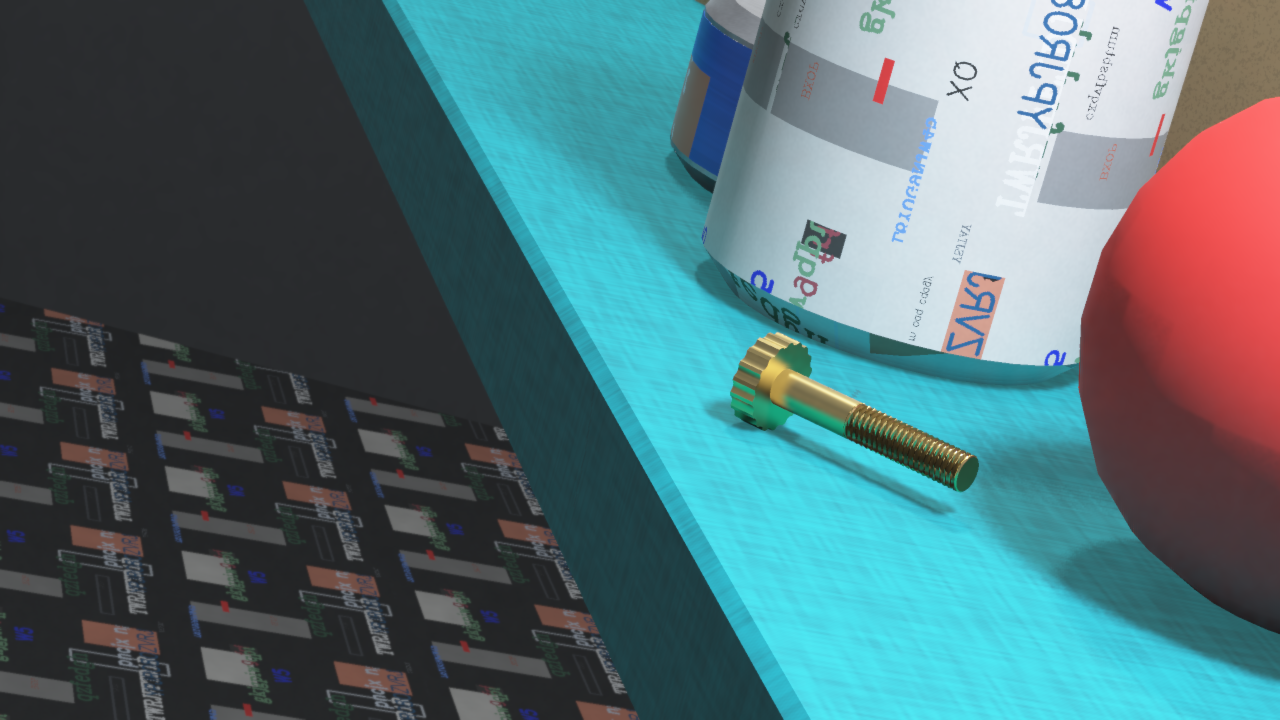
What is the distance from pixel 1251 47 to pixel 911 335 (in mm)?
170

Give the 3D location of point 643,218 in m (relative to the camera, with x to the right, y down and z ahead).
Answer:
(0.001, -0.026, 0.636)

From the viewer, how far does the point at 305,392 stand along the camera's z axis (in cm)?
348.6

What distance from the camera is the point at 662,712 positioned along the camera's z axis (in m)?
0.471

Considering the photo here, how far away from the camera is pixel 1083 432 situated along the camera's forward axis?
0.575m

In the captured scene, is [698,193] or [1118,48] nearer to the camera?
[1118,48]

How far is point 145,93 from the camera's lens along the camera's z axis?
346.1 centimetres

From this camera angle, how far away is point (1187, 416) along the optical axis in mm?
469

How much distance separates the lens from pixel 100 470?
3.120 m

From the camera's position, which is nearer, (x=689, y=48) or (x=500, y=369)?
(x=500, y=369)

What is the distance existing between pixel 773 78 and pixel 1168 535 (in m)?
0.134

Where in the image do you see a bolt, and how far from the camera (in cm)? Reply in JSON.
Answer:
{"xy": [790, 392], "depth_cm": 52.2}

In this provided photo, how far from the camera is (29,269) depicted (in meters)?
3.514

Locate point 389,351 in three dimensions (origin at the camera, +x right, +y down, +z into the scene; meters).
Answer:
(-0.252, -0.009, 3.523)

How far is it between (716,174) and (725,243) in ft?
0.227

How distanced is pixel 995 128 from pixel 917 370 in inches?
1.74

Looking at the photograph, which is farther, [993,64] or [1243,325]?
[993,64]

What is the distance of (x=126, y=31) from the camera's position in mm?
3445
